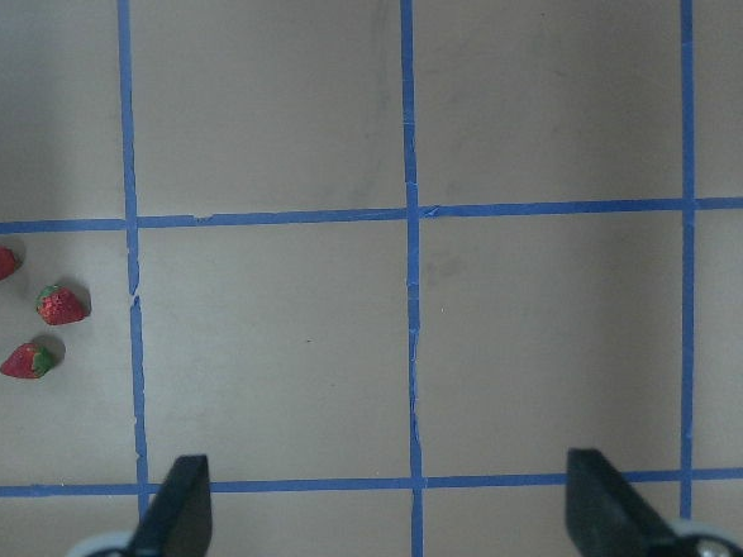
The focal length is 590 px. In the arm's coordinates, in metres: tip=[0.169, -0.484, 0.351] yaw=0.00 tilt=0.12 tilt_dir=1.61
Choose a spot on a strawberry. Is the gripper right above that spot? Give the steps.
Strawberry: pixel (29, 361)
Where the gripper would land: (361, 327)
Gap right in the image: about -0.276 m
Gap up in the image: about -0.019 m
Image right, in the arm's axes = (cos(yaw), sin(yaw)) = (cos(0.00), sin(0.00)) = (1.000, 0.000)
Image up, in the arm's axes = (-sin(yaw), cos(yaw)) = (0.000, 1.000)
Move = gap right * image right + gap up * image up = -0.276 * (1.000, 0.000) + (-0.019) * (0.000, 1.000) = (-0.276, -0.019) m
New position = tip + move = (0.169, -0.484) + (-0.276, -0.019) = (-0.107, -0.503) m
Length of the move = sqrt((-0.276)^2 + (-0.019)^2) = 0.277 m
Lined up (within 0.02 m)? 0.277 >= 0.02, so no
